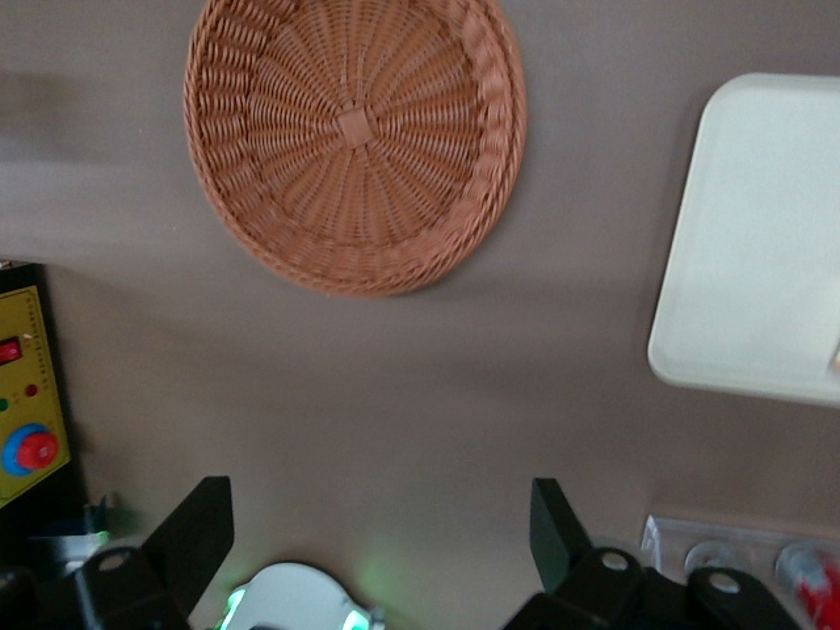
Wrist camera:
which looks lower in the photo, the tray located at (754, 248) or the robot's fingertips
The robot's fingertips are lower in the photo.

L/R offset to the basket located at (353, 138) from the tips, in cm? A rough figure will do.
5 centimeters to the left to line up with the basket located at (353, 138).

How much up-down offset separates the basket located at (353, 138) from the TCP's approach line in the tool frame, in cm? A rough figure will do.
About 17 centimeters up.

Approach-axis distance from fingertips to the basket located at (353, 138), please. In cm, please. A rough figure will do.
Around 33 centimeters to go.

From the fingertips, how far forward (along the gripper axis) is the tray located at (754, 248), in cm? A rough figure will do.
Around 29 centimeters forward.

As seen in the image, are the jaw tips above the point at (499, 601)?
Yes.

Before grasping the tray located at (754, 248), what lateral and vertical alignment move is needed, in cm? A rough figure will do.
Shift 30 centimeters to the right and 7 centimeters up.

